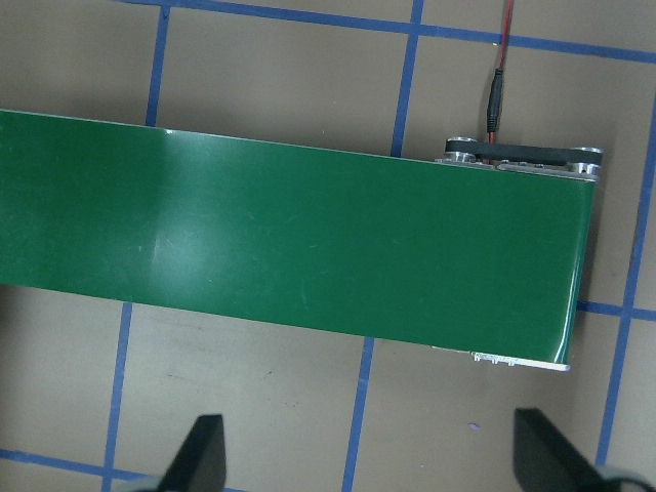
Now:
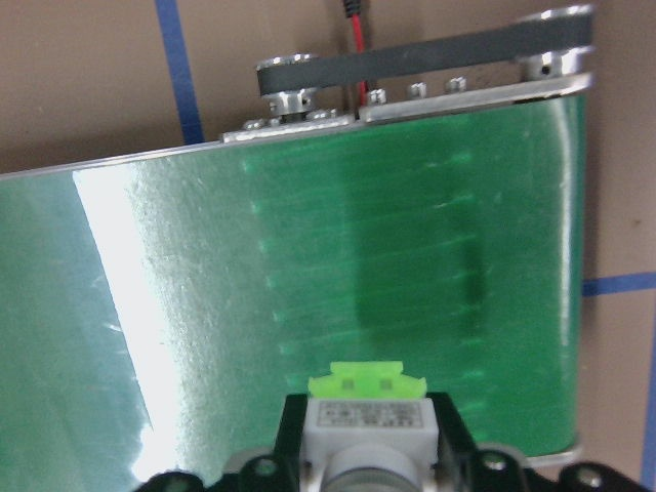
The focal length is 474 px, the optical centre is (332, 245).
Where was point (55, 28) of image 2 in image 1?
[348, 100]
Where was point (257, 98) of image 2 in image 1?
[433, 157]
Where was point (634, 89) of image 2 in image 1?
[620, 203]
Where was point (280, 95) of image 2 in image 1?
[456, 153]
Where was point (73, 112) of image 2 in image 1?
[340, 139]
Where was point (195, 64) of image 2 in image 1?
[408, 133]
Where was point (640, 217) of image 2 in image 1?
[615, 272]
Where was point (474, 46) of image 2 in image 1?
[552, 153]
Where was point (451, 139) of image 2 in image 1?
[535, 186]
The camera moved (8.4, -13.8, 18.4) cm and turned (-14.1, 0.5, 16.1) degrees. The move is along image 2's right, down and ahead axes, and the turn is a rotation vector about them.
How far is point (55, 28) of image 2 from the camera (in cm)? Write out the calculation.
In image 1: (348, 100)
Lens distortion: small
Corrected for the turn = (348, 100) rotated by (14.1, -0.5, -16.1) degrees = (282, -37)
Parallax in x = 282 − 55 = 227 px
Pixels from centre = 282 − 332 = -50 px
Depth = (focal length × move right − pixels from centre × move ahead) ÷ parallax = (474 × 8.4 − (-50) × 18.4) ÷ 227 = (3981.6 − (-920)) ÷ 227 = 4901.6 ÷ 227 = 21.6 cm
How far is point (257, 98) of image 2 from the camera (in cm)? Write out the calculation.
In image 1: (433, 157)
Lens distortion: small
Corrected for the turn = (433, 157) rotated by (14.1, -0.5, -16.1) degrees = (389, 2)
Parallax in x = 389 − 257 = 132 px
Pixels from centre = 389 − 332 = 57 px
Depth = (focal length × move right − pixels from centre × move ahead) ÷ parallax = (474 × 8.4 − 57 × 18.4) ÷ 132 = (3981.6 − 1048.8) ÷ 132 = 2932.8 ÷ 132 = 22.2 cm
